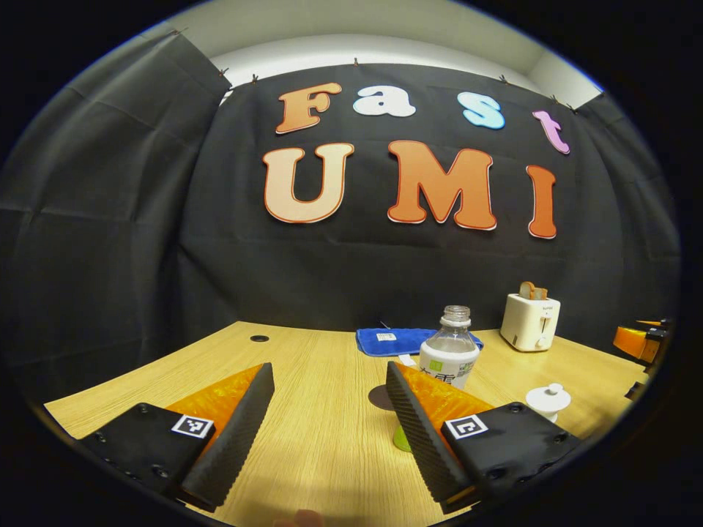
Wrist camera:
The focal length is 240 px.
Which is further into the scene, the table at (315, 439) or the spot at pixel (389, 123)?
the spot at pixel (389, 123)

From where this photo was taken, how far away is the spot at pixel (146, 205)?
52.8 cm

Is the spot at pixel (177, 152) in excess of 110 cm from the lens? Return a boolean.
false

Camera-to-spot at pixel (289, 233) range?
65.1 cm

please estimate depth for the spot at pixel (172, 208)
62.8 cm

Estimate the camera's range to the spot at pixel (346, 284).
64.0 cm

